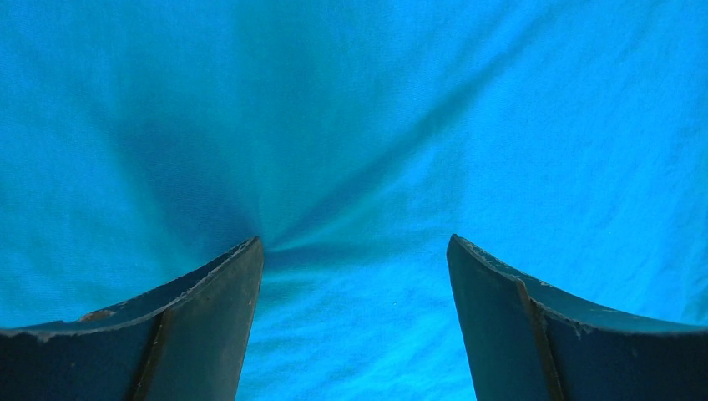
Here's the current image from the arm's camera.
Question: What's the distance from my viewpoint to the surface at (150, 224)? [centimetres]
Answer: 13.5cm

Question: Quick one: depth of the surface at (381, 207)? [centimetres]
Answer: 17.0cm

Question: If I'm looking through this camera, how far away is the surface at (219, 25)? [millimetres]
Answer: 124mm

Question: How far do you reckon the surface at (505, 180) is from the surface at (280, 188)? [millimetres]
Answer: 119mm

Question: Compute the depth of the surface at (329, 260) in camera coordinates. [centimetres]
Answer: 16.8cm

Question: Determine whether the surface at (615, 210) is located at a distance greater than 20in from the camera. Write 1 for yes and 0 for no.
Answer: 0

